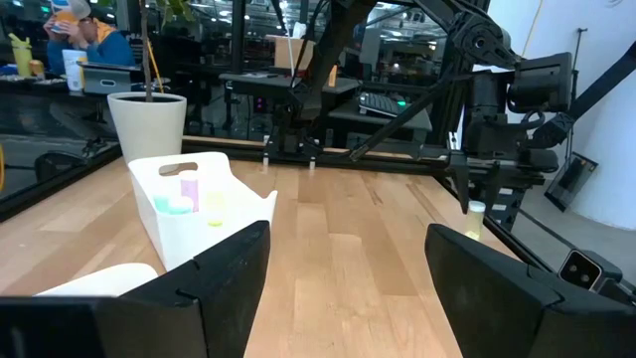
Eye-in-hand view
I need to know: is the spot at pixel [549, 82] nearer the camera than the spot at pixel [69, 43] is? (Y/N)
Y
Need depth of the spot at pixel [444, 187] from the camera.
0.74 m
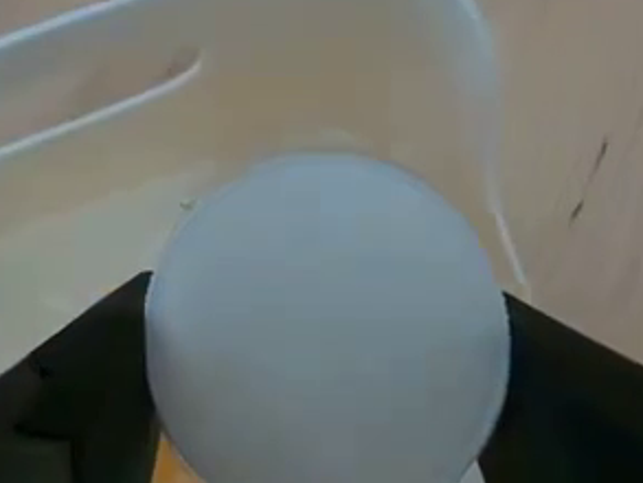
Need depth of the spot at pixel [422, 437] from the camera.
0.09 m
